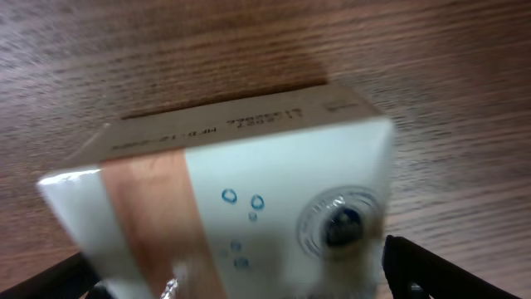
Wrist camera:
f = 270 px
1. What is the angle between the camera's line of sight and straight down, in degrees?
25
